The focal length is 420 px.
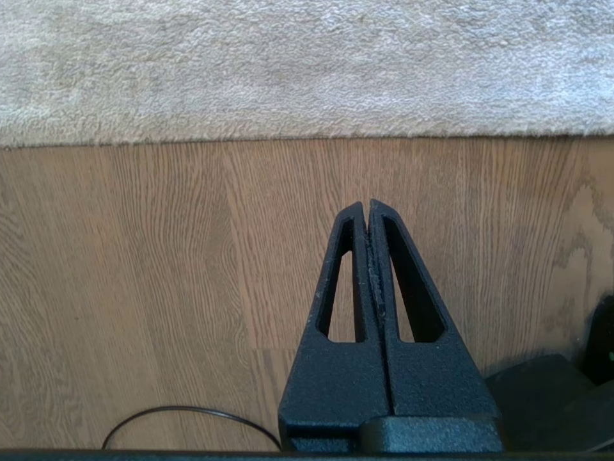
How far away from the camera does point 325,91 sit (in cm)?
41.1

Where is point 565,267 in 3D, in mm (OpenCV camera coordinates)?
(307, 44, 474)

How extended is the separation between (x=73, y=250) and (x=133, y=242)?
7.8 centimetres

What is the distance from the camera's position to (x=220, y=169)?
1.512 ft

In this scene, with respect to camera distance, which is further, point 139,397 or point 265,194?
point 139,397

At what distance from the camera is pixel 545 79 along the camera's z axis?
38.0 cm

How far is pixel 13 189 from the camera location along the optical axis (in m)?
0.496

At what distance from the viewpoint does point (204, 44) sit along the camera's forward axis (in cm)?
40.4

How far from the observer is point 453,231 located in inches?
18.43

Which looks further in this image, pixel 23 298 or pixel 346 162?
pixel 23 298

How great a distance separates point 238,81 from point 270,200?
0.129m

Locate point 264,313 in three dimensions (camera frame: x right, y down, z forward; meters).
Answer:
(-0.053, 0.106, 0.533)

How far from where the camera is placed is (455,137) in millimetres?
427

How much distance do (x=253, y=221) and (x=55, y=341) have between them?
0.341m

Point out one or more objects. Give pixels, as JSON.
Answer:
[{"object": "thin black cable", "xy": [187, 408]}]

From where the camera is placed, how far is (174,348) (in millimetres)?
570

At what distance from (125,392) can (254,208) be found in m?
0.353
